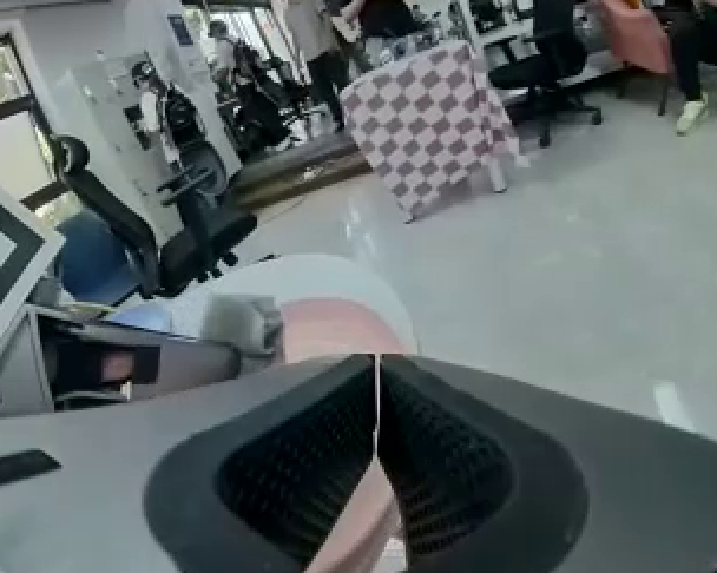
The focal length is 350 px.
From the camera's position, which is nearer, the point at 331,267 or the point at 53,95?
the point at 331,267

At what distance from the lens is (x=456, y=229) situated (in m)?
1.603

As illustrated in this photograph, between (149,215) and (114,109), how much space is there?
3.098 ft

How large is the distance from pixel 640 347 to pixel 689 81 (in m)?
1.406

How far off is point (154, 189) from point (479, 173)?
2.628 metres

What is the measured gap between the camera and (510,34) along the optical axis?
6.080 ft

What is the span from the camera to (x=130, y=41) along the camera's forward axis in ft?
9.333

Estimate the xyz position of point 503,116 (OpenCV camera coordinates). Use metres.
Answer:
(0.629, -0.703, 1.333)

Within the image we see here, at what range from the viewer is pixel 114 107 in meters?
2.400

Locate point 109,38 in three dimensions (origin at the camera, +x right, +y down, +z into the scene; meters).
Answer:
(-2.614, -2.308, 2.635)

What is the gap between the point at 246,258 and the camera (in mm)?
2352

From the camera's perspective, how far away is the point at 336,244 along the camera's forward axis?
1.997 m

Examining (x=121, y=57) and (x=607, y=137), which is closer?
(x=607, y=137)

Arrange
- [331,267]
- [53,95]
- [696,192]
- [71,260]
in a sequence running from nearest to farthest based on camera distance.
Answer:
1. [331,267]
2. [696,192]
3. [71,260]
4. [53,95]

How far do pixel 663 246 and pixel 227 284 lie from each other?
1292 millimetres

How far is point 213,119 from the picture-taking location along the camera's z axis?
3.577 meters

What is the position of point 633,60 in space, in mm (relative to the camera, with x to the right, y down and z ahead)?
(1612, -1205, 1443)

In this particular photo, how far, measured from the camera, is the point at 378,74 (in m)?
1.349

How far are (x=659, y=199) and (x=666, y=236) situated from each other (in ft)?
0.738

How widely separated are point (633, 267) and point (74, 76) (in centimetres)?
365.3

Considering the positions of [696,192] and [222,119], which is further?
[222,119]

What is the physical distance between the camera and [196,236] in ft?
4.494

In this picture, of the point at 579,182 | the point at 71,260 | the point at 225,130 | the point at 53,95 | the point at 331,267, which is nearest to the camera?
the point at 331,267
